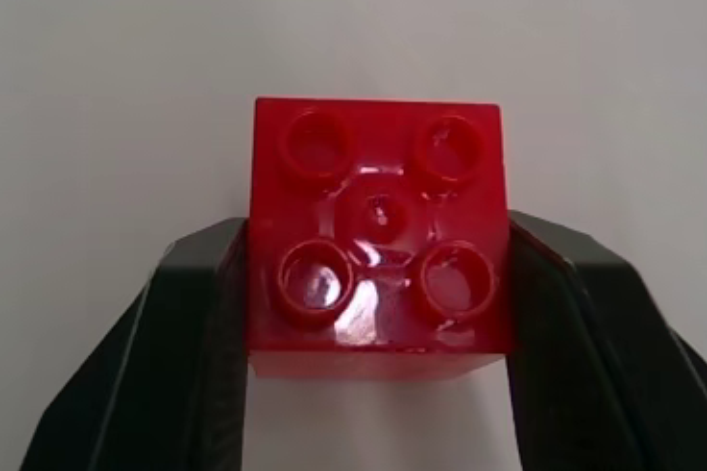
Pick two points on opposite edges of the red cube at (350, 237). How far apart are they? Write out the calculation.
Real span ~ 3.1 cm
Edge pixels: (248, 237), (508, 237)
Apparent span = 508 - 248 = 260 px
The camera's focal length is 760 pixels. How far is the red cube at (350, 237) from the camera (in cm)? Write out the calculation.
Depth = focal length * real span / apparent span = 760 * 3.1 / 260 = 9.1 cm
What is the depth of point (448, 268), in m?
0.089
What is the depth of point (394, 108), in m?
0.093
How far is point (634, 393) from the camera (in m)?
0.060
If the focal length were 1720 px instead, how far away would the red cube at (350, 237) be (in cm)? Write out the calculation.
Depth = focal length * real span / apparent span = 1720 * 3.1 / 260 = 20.5 cm
